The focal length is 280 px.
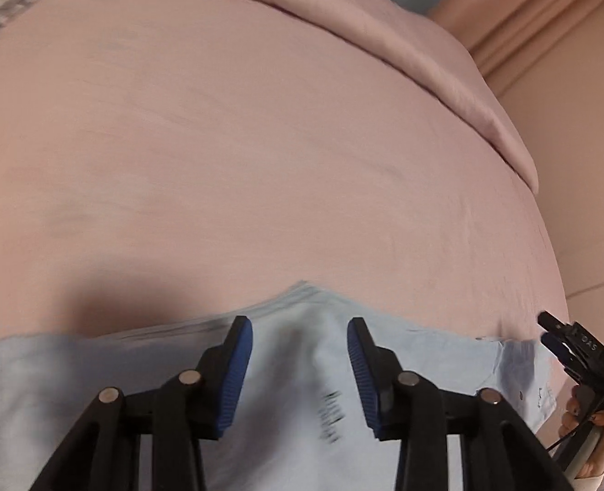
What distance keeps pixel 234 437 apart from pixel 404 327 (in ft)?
0.451

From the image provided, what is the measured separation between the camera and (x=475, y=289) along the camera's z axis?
26.9cm

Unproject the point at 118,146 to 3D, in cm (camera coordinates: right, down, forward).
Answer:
(-11.8, -6.5, 14.6)

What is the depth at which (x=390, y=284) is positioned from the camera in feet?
0.672

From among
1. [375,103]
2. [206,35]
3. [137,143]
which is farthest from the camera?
[375,103]

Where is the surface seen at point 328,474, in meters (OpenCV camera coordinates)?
(0.015, 0.127, 0.120)

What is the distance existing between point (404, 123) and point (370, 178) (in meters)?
0.172

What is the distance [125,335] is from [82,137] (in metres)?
0.133

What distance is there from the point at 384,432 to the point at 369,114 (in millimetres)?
333

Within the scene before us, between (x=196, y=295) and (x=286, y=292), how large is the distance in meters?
0.051

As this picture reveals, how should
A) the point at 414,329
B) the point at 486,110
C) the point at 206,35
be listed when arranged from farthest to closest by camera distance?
the point at 486,110
the point at 206,35
the point at 414,329

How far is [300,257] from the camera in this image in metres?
0.177

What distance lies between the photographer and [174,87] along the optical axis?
190 millimetres

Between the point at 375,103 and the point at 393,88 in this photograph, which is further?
the point at 393,88

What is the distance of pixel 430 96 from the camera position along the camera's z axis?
0.491 meters

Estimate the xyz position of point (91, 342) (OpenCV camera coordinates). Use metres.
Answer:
(-0.096, 0.043, 0.098)

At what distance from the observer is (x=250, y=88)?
0.760 feet

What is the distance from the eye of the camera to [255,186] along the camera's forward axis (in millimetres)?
185

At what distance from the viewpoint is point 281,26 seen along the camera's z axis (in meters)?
0.331

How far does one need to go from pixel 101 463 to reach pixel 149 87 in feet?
0.782

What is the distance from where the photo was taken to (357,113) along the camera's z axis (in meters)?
0.300

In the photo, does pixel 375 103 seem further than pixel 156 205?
Yes

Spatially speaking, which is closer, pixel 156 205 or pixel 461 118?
pixel 156 205
